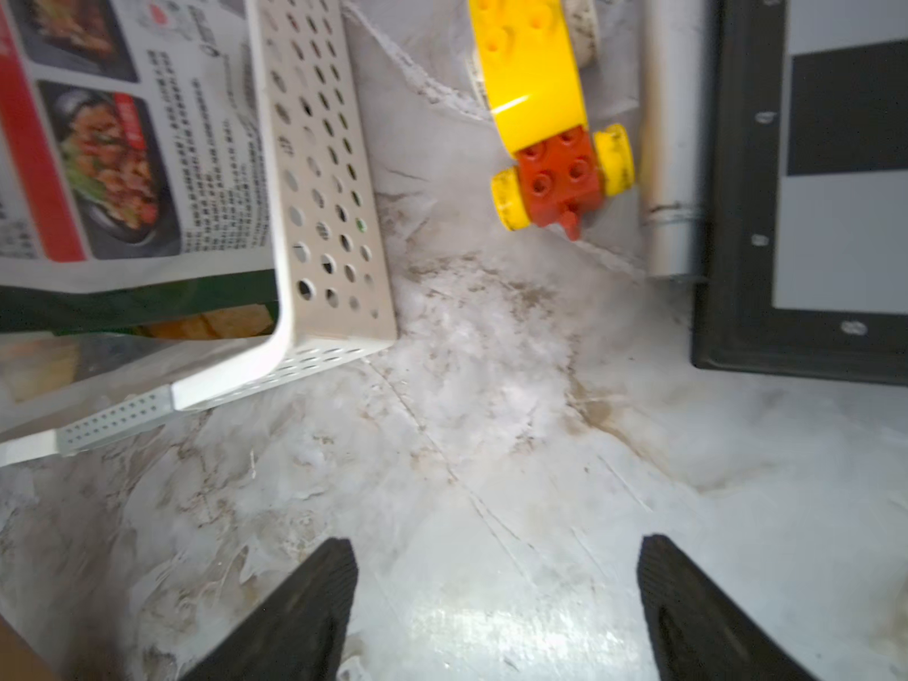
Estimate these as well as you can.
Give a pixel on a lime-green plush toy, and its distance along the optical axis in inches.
I can't tell, because I don't see any lime-green plush toy.
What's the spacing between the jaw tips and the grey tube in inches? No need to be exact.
Distance is 5 in.
